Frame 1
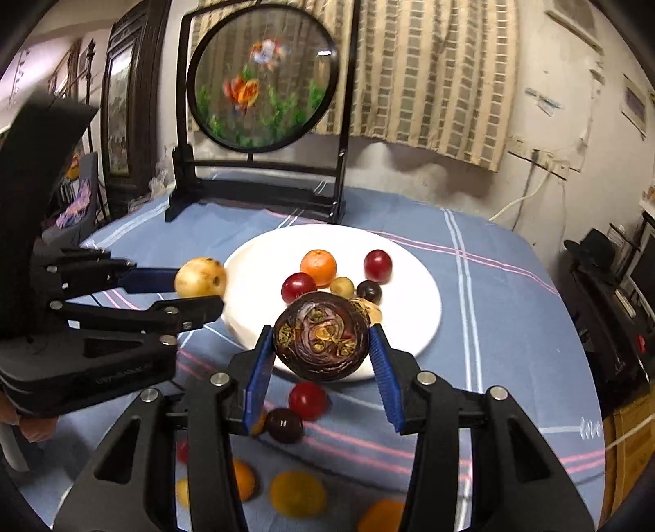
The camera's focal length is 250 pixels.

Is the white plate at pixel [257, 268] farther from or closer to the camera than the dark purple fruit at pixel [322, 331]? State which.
farther
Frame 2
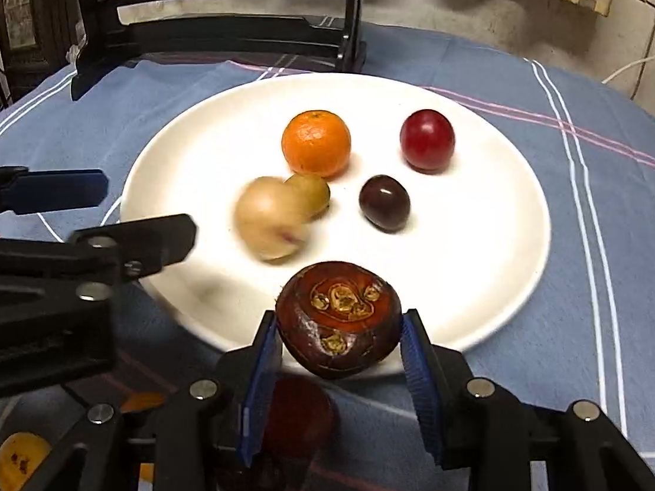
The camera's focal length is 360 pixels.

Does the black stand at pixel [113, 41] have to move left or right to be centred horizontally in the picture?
right
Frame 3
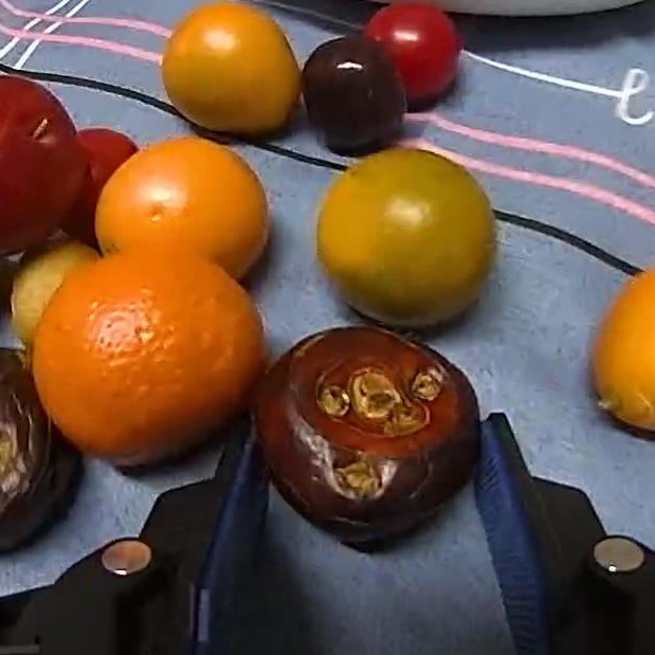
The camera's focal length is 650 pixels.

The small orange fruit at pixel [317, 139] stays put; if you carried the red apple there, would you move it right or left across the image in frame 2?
left
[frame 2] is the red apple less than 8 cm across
yes
